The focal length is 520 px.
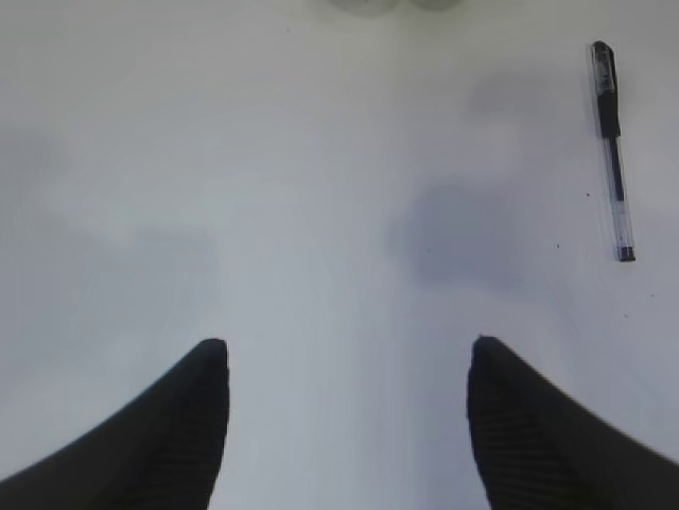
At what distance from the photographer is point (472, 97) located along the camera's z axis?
357 millimetres

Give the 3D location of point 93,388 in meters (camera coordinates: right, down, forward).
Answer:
(-0.148, 0.091, 0.316)

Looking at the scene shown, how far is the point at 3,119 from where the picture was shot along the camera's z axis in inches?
13.73

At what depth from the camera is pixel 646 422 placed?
316mm

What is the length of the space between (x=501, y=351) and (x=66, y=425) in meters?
0.294

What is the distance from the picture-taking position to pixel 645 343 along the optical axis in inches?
12.78

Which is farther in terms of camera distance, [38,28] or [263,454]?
[38,28]

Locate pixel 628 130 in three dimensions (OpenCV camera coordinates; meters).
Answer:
(0.193, -0.072, 0.353)

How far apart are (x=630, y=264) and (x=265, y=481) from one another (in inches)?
10.31

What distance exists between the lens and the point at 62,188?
1.115 feet

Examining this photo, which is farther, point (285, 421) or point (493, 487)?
point (285, 421)

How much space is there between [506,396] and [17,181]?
1.141 ft

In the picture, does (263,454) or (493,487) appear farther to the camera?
(263,454)

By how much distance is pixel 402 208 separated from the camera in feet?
1.117

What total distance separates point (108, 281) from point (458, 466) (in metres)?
0.241

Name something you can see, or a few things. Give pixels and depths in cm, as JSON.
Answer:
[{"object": "pen", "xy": [613, 149], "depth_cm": 34.9}]

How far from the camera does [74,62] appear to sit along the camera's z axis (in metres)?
0.358

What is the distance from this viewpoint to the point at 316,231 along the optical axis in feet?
1.106
